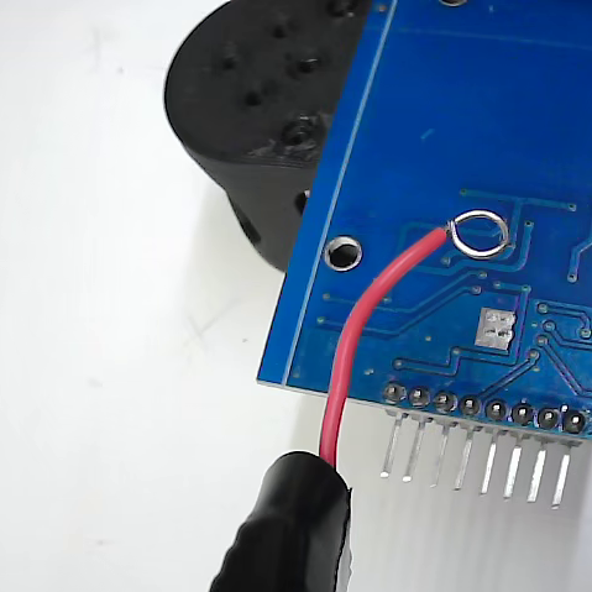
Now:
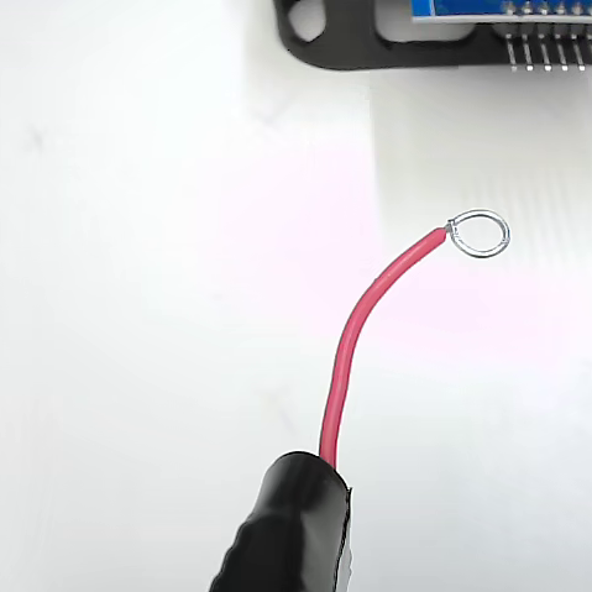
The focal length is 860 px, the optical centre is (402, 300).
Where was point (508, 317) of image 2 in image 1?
out of view
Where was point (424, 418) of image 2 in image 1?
out of view
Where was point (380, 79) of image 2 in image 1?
hidden
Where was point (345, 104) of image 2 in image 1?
hidden
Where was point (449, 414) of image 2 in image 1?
out of view
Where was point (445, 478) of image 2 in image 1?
out of view
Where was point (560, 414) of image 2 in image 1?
out of view
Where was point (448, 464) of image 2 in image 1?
out of view
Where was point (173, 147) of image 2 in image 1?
[96, 344]
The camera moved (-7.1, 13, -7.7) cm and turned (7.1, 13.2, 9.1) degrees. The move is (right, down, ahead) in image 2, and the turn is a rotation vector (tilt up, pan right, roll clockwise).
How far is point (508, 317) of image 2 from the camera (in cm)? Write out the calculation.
Same point in image 1: out of view, so can't triangulate
Depth by eye ≈ 27.5 cm
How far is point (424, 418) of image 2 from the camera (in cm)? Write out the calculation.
Same point in image 1: out of view, so can't triangulate
Depth by eye ≈ 25.9 cm
